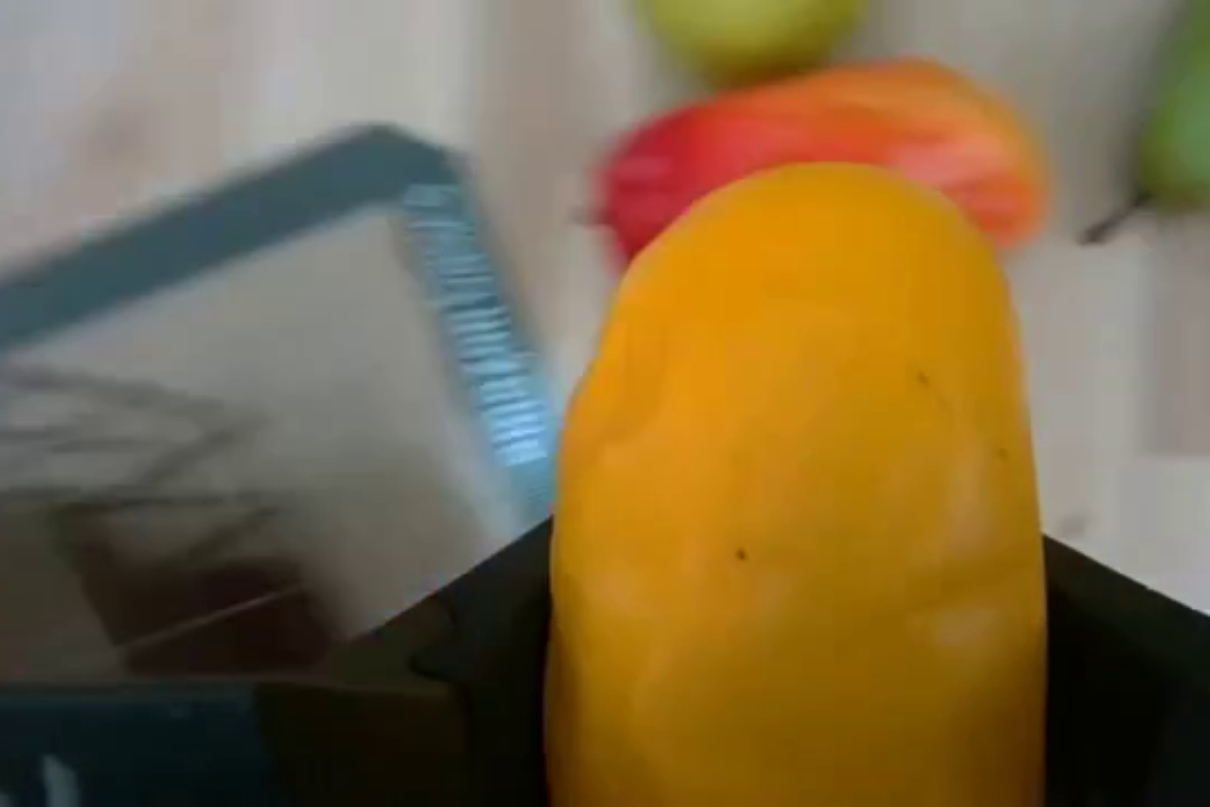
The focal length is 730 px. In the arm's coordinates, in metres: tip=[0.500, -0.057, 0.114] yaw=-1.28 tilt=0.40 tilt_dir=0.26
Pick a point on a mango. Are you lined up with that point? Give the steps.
Mango: at (796, 660)
Going straight down, the gripper lands at: (763, 537)
Offset right in the image ≈ -0.002 m
Offset up in the image ≈ -0.006 m
Image right, in the arm's axes = (cos(yaw), sin(yaw)) = (cos(-1.28), sin(-1.28)) = (0.287, -0.958)
Image up, in the arm's axes = (-sin(yaw), cos(yaw)) = (0.958, 0.287)
Move = offset right * image right + offset up * image up = -0.002 * (0.287, -0.958) + (-0.006) * (0.958, 0.287) = (-0.006, 0.000) m
Target = tip + move = (0.500, -0.057) + (-0.006, 0.000) = (0.494, -0.057) m
Distance to move = sqrt((-0.006)^2 + 0.000^2) = 0.006 m
Lined up (within 0.02 m)? 0.006 < 0.02, so yes
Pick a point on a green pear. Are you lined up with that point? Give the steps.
Green pear: at (747, 41)
Going straight down, the gripper lands at: (763, 537)
Offset right in the image ≈ 0.003 m
Offset up in the image ≈ 0.116 m
Image right, in the arm's axes = (cos(yaw), sin(yaw)) = (cos(-1.28), sin(-1.28)) = (0.287, -0.958)
Image up, in the arm's axes = (-sin(yaw), cos(yaw)) = (0.958, 0.287)
Move = offset right * image right + offset up * image up = 0.003 * (0.287, -0.958) + 0.116 * (0.958, 0.287) = (0.112, 0.030) m
Target = tip + move = (0.500, -0.057) + (0.112, 0.030) = (0.612, -0.027) m
Distance to move = sqrt(0.112^2 + 0.030^2) = 0.116 m
Lined up (within 0.02 m)? 0.116 >= 0.02, so no
